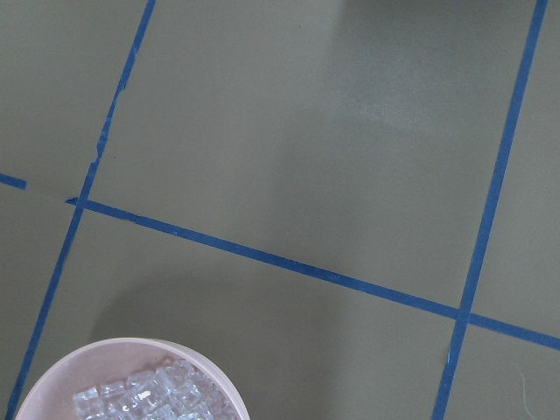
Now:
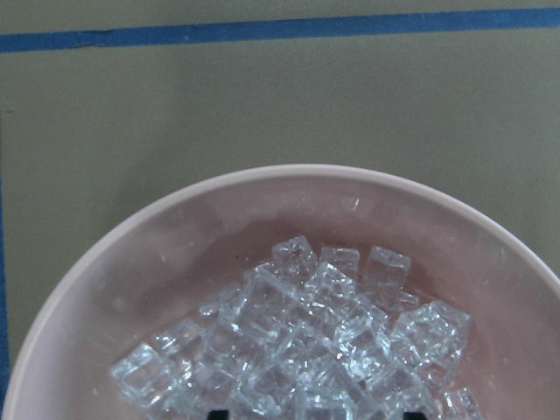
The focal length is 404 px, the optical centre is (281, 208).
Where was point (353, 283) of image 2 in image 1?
[199, 396]
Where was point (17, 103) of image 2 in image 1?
[83, 238]
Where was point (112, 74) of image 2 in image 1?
[133, 239]
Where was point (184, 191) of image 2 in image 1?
[119, 339]
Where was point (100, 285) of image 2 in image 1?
[78, 361]
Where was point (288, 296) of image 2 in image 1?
[166, 390]
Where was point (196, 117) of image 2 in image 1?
[165, 275]
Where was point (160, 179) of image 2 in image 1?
[137, 301]
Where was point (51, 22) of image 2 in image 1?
[114, 203]
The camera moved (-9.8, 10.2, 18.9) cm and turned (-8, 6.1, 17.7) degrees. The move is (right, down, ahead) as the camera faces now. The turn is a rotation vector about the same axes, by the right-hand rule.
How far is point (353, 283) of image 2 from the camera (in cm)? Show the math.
In image 1: (199, 396)
Lens distortion: small
Without the rotation = (199, 396) rotated by (8, -6.1, -17.7) degrees = (211, 356)
Disparity in x = 211 - 353 = -142 px
Pixels from centre = 211 - 281 = -70 px
Depth = (focal length * move right - pixels from centre * move ahead) / disparity = (404 * (-9.8) - (-70) * 18.9) / (-142) = (-3959.2 - (-1323)) / (-142) = -2636.2 / (-142) = 18.6 cm
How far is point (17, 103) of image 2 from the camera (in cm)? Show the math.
In image 1: (83, 238)
Lens distortion: small
Without the rotation = (83, 238) rotated by (8, -6.1, -17.7) degrees = (41, 251)
Disparity in y = 251 - 103 = 148 px
Pixels from centre = 251 - 208 = 43 px
Depth = (focal length * move down - pixels from centre * move ahead) / disparity = (404 * 10.2 - 43 * 18.9) / 148 = (4120.8 - 812.7) / 148 = 3308.1 / 148 = 22.4 cm
